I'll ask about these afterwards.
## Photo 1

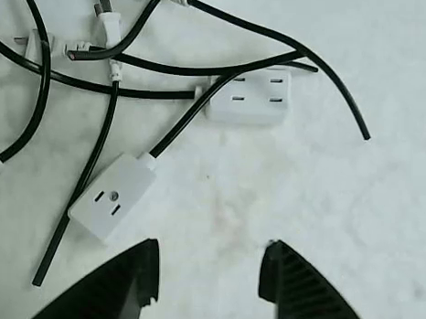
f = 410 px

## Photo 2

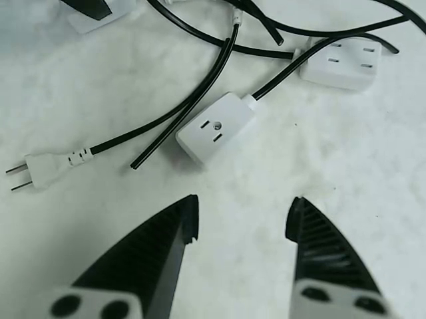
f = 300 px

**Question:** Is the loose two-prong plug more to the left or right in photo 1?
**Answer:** left

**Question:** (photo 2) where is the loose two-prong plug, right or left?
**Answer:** left

